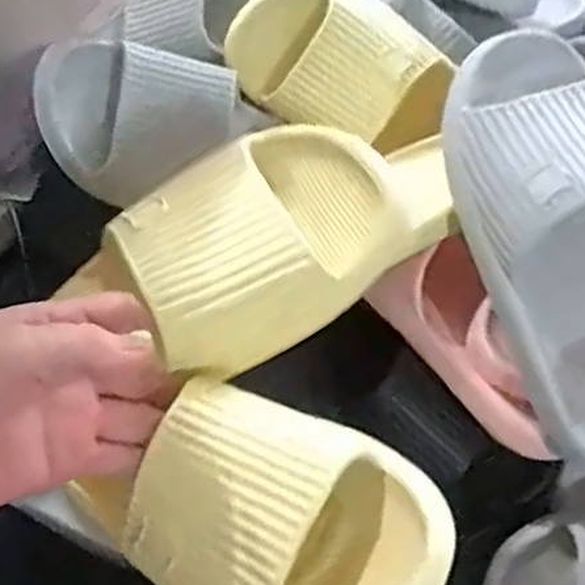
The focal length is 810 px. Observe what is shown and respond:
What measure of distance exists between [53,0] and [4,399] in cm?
29.8

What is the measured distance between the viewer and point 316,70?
57.9 centimetres

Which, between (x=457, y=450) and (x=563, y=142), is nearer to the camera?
(x=563, y=142)

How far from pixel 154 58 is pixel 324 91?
0.407 ft

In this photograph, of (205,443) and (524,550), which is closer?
(205,443)

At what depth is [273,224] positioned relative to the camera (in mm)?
361

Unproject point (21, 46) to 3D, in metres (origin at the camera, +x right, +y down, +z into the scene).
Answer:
(-0.175, -0.158, 0.506)

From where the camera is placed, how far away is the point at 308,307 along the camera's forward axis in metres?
0.371

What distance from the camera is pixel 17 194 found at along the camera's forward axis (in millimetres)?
606

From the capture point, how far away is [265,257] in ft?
1.170

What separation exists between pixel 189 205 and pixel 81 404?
0.104m

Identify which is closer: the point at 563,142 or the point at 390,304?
the point at 563,142

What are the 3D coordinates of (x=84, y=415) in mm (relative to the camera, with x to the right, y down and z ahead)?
(-88, 52, 332)

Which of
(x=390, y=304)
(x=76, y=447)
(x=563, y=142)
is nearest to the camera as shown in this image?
(x=76, y=447)

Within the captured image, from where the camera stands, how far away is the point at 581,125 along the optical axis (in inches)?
19.16

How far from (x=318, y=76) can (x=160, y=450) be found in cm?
33.4

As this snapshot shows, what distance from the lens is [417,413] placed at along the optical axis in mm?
562

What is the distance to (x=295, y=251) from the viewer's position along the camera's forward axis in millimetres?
356

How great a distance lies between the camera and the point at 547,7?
696 mm

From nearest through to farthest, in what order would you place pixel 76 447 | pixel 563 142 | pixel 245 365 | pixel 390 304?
pixel 76 447 → pixel 245 365 → pixel 563 142 → pixel 390 304

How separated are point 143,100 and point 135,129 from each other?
0.064ft

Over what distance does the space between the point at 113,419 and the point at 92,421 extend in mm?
11

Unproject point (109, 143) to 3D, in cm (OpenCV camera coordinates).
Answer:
(-12.2, -9.8, 52.6)
